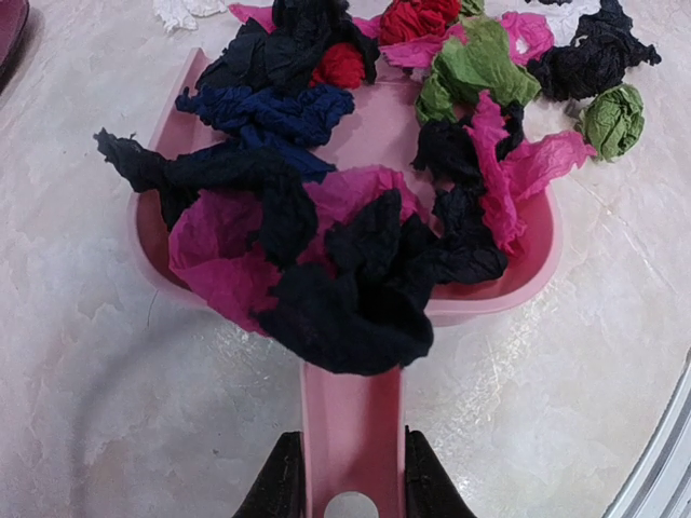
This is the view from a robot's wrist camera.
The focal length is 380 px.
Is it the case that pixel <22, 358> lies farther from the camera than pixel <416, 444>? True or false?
True
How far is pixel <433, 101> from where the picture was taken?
About 13.2 cm
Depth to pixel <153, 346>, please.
About 13.3 cm
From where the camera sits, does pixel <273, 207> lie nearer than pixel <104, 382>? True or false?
True
